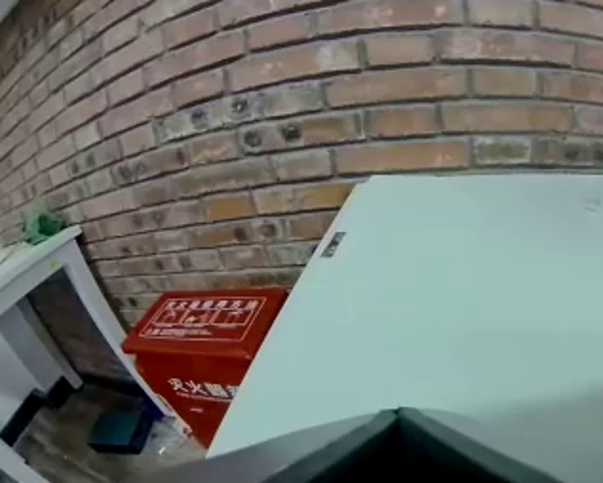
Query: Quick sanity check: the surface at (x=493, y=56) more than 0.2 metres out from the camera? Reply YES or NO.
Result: YES.
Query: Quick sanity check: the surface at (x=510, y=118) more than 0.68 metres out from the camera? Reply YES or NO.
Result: NO.
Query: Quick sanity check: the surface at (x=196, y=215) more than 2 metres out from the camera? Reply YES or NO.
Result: NO.
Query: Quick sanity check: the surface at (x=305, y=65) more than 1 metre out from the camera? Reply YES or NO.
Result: NO.
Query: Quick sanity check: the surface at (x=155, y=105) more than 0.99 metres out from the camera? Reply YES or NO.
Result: NO.
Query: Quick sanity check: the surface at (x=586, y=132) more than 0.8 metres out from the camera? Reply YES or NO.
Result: NO.
